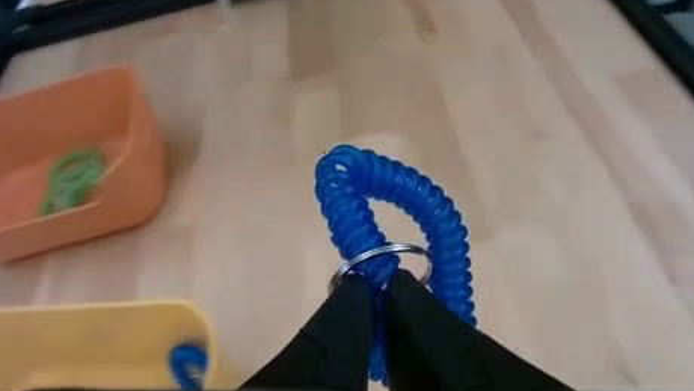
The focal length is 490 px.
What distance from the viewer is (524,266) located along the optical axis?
351 mm

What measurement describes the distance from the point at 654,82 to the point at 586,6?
127mm

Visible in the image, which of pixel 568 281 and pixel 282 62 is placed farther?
pixel 282 62

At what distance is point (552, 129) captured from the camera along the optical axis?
423 millimetres

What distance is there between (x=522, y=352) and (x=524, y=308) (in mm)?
31

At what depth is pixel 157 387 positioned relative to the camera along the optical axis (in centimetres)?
33.3

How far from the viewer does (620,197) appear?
37.2cm

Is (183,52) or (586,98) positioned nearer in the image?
(586,98)

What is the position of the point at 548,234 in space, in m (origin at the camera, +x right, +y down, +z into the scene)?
(0.148, 0.029, 0.363)

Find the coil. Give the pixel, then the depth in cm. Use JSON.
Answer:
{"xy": [424, 216], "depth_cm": 12.4}

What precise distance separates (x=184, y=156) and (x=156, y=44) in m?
0.227

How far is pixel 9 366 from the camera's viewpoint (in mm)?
328

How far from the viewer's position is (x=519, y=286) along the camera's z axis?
0.343m

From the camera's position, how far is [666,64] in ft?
1.478

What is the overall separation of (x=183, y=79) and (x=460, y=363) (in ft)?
1.858

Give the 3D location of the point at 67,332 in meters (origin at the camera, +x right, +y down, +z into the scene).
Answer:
(-0.183, 0.090, 0.307)

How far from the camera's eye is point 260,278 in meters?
0.381

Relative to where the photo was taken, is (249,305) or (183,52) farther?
(183,52)
